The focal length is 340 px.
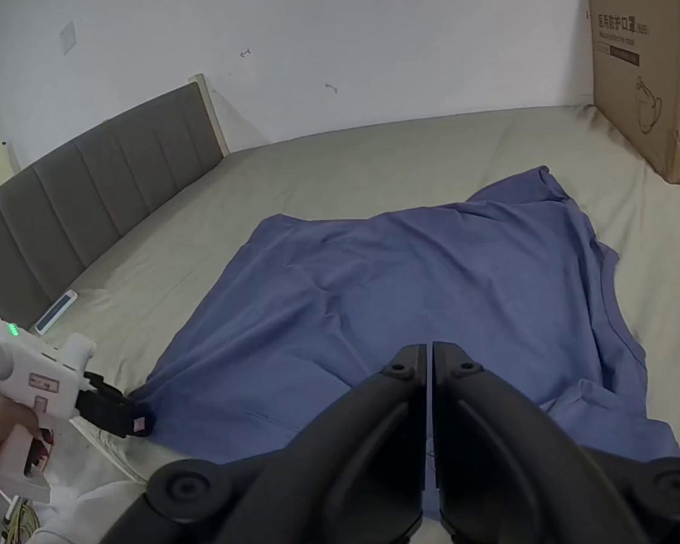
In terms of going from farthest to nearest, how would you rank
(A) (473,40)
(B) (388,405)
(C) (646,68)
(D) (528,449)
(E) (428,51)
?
1. (E) (428,51)
2. (A) (473,40)
3. (C) (646,68)
4. (B) (388,405)
5. (D) (528,449)

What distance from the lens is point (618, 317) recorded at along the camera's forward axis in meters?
0.29

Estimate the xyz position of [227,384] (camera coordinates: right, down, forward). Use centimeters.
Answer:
(-14.3, 14.2, 41.3)

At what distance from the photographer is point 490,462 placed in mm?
66

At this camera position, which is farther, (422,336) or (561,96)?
(561,96)

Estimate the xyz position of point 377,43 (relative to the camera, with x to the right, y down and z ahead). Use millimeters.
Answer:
(92, -761, 977)

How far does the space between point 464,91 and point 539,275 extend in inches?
34.06

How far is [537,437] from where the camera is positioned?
5.9cm

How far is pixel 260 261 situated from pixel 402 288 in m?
0.28

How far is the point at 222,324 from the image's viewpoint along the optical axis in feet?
1.69

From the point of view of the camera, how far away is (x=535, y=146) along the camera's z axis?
2.211 ft

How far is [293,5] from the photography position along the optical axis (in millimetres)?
979

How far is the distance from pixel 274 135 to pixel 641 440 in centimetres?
147.4

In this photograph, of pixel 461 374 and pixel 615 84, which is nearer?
pixel 461 374

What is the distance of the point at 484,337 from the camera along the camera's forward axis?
1.157 feet

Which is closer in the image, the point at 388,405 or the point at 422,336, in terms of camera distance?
the point at 388,405

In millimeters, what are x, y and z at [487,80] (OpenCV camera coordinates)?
(467, -623, 925)

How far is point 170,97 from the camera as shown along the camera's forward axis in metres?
1.16

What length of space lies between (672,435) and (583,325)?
15.9 cm

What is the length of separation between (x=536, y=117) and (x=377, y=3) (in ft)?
2.13

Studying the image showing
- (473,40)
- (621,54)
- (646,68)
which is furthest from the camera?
(473,40)

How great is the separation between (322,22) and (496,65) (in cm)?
63.1

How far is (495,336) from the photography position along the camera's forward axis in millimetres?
349
